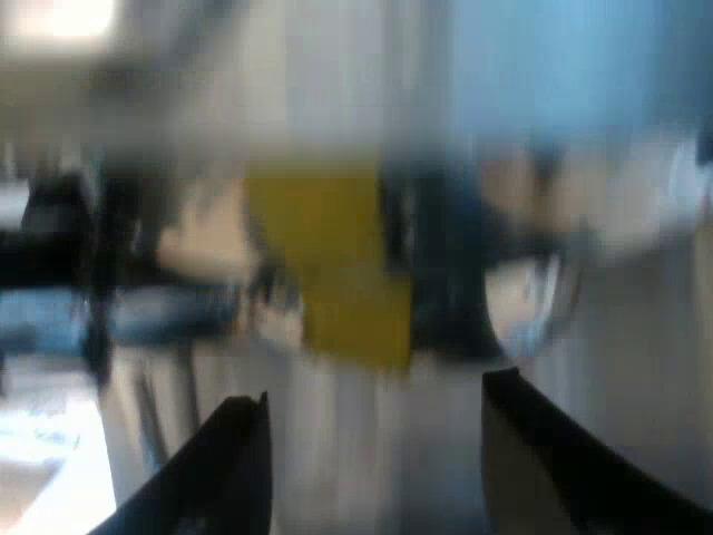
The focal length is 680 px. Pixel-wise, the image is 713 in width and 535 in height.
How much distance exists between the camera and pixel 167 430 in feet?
0.641

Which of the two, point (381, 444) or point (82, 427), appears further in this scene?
point (82, 427)

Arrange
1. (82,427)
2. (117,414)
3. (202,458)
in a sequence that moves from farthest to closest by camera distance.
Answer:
1. (82,427)
2. (117,414)
3. (202,458)

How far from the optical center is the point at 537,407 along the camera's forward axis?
0.102 m

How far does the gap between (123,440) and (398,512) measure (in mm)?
84

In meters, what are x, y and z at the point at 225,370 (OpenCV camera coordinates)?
(-0.040, 0.026, 0.195)

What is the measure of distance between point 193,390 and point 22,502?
136 mm

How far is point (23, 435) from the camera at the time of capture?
0.273 metres

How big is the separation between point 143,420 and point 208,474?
4.31 inches

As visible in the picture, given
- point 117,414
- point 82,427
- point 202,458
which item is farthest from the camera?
point 82,427

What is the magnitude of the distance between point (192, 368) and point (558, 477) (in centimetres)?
13.1

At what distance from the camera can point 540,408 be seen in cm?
10.2

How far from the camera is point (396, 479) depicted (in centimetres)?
20.2

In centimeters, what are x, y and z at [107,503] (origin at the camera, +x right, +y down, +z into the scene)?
(-10.0, 8.6, 26.4)

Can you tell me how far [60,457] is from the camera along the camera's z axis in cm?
28.7

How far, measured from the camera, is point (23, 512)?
0.265 m

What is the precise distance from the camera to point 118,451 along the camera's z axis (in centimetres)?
20.5

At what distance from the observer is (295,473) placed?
205 millimetres

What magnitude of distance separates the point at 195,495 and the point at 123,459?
0.434 ft

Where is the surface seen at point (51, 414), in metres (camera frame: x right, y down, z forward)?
(-0.129, 0.055, 0.282)

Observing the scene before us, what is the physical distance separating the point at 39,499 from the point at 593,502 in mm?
252
